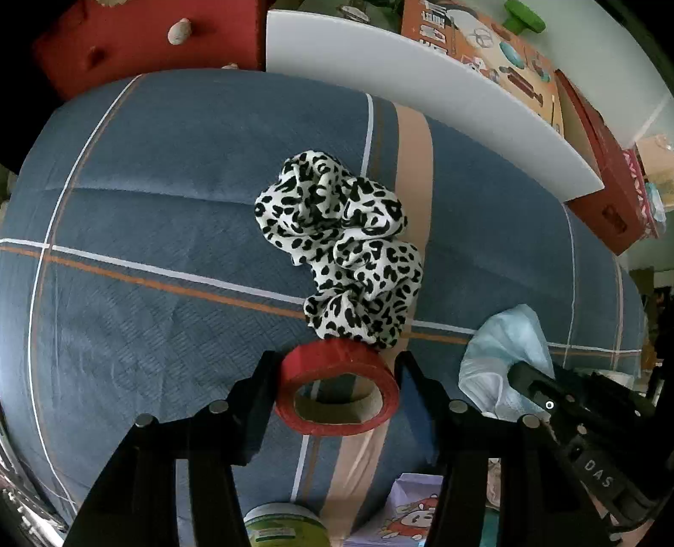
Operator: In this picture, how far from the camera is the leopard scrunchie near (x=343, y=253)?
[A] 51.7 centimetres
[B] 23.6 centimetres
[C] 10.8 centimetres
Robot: [C]
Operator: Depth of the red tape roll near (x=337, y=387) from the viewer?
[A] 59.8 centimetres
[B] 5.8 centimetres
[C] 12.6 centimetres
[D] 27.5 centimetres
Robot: [C]
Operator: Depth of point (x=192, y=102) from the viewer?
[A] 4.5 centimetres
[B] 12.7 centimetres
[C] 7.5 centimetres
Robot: [B]
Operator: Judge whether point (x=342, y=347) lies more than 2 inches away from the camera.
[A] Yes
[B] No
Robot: [A]
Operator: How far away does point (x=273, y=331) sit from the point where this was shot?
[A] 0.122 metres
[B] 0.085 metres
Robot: [A]
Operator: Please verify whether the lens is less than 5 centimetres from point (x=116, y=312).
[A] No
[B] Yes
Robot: [A]
